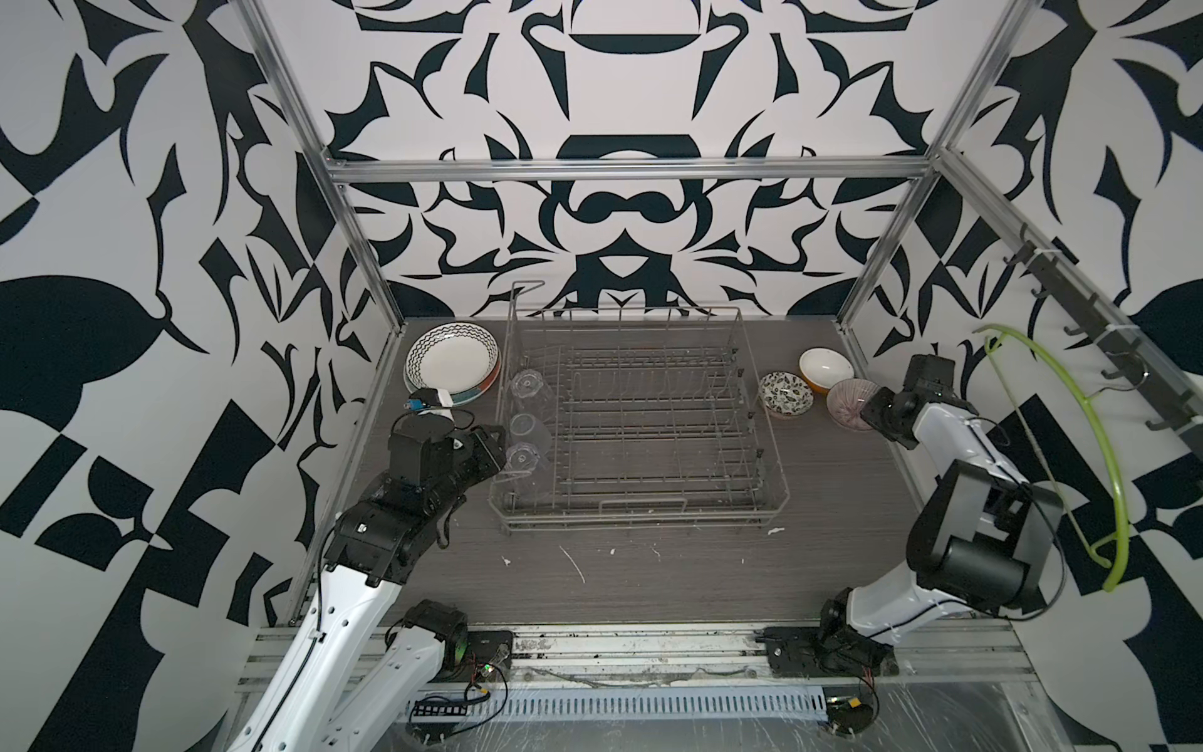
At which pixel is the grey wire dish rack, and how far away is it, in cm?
(621, 418), 100.0 cm
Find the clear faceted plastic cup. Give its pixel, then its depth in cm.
(581, 468), 98.7 cm
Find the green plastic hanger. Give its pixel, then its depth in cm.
(989, 343), 80.0 cm
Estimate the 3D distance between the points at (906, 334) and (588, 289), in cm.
73.4
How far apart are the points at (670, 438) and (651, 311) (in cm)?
41.6
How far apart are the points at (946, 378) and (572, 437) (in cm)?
64.1
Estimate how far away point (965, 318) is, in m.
0.87
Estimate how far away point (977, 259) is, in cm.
85.0
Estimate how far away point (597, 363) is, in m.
1.07
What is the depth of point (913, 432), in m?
0.65
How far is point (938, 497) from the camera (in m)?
0.50
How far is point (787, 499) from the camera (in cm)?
76.4
